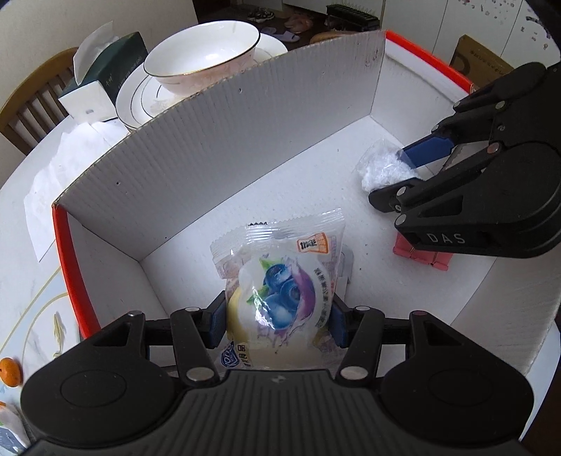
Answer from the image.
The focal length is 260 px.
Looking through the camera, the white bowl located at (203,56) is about 226mm away.
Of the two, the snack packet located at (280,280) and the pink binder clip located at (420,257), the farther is the pink binder clip.
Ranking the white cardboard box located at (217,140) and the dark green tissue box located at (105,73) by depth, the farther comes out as the dark green tissue box.
